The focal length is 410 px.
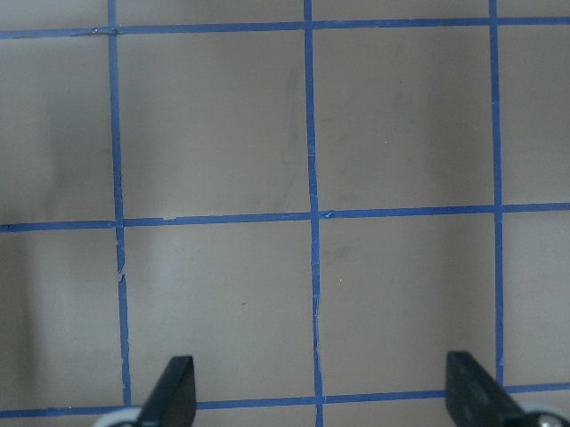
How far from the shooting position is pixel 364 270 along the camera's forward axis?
0.53m

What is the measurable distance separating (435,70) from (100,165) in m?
0.43

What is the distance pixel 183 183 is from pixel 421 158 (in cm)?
30.0

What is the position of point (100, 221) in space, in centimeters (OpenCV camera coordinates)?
(-23.0, 0.8, 51.0)

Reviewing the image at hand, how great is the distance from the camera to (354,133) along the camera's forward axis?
517mm

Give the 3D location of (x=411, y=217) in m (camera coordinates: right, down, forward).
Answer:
(0.159, 0.003, 0.524)

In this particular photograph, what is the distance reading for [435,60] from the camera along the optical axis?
51.6 centimetres

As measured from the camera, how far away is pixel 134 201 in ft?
1.68

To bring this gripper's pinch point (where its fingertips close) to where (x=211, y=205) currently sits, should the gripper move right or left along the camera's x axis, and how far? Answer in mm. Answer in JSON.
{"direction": "left", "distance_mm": 105}

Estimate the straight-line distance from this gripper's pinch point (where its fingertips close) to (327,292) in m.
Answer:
0.37

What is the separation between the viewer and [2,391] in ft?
1.69

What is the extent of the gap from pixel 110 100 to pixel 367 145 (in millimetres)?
321

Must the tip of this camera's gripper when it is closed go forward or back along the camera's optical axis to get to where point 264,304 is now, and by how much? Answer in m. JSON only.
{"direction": "forward", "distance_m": 0.362}

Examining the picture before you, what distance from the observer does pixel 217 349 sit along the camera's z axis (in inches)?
20.59

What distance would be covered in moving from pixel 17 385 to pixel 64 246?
18.7 centimetres

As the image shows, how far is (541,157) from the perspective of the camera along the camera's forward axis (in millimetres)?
525

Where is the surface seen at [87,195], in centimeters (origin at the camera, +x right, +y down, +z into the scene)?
(-24.4, -2.4, 50.9)

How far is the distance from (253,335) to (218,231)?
0.14 m

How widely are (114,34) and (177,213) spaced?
232 millimetres

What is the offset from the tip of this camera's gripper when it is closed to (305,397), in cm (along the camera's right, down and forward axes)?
(1.3, 17.6, 36.9)

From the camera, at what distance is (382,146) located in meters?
0.52

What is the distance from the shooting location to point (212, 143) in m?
0.51
